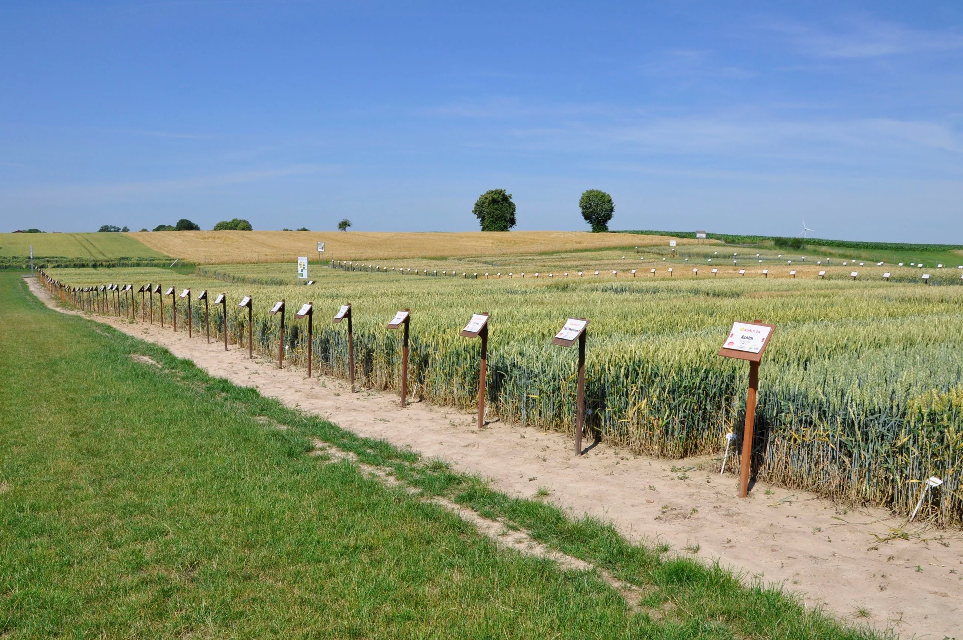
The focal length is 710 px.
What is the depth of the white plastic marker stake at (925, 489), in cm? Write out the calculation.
Edges: (941, 479), (907, 521)
Actual span ≈ 43.9 cm
Span in the image = √((941 − 907)² + (521 − 479)²) = 54 px
Distance from the camera = focal length × actual span / span in the image = 710 × 43.9 / 54 = 577.2 cm
